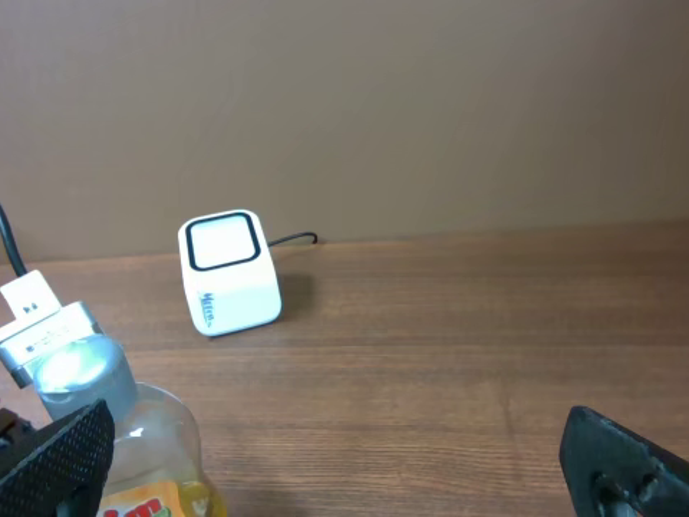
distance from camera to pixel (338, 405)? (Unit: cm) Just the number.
36.1
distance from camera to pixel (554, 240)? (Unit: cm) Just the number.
57.8
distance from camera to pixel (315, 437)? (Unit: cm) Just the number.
33.5
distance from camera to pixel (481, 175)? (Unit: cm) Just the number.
58.7
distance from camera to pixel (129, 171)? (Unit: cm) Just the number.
62.6
